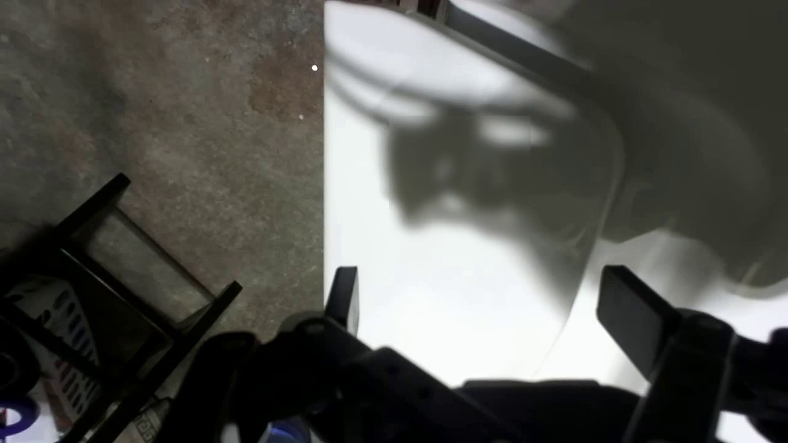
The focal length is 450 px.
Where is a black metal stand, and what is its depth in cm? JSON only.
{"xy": [58, 242], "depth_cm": 98.6}
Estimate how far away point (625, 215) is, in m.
0.17
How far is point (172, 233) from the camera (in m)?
1.27
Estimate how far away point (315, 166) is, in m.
1.14
